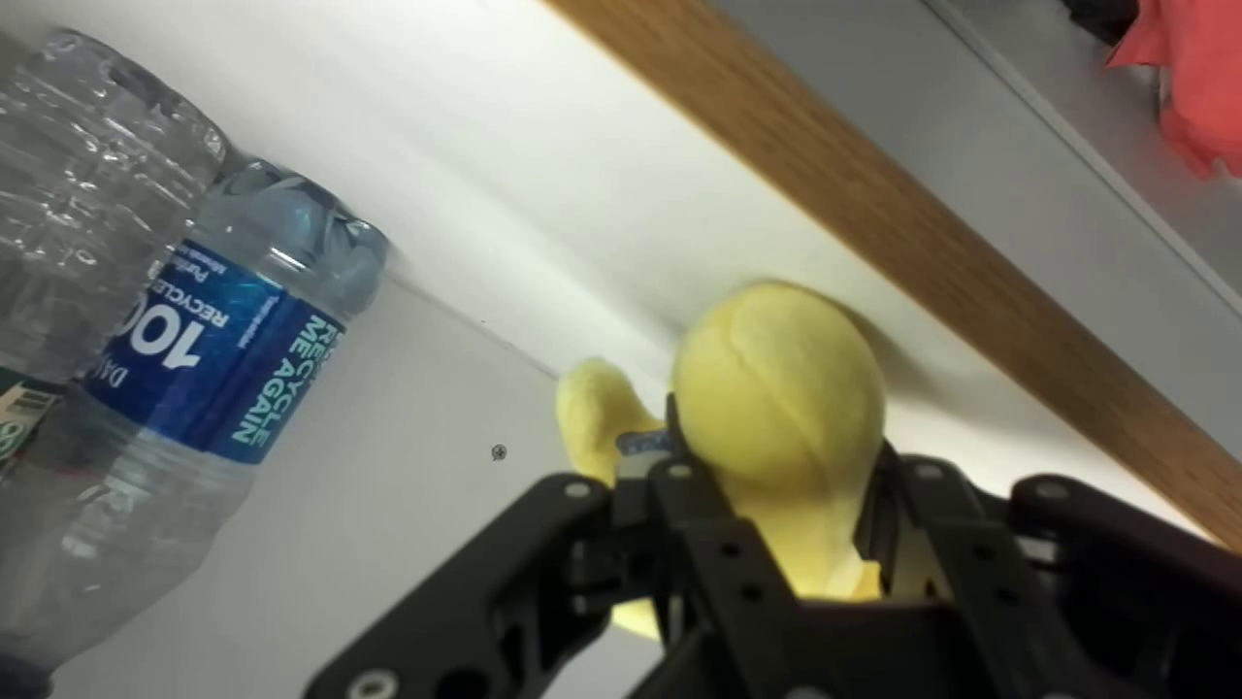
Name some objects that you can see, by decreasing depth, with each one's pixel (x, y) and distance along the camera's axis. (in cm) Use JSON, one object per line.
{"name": "clear plastic bottle", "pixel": [126, 486], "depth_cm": 23.9}
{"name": "clear plastic bottle", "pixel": [104, 166], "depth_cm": 23.6}

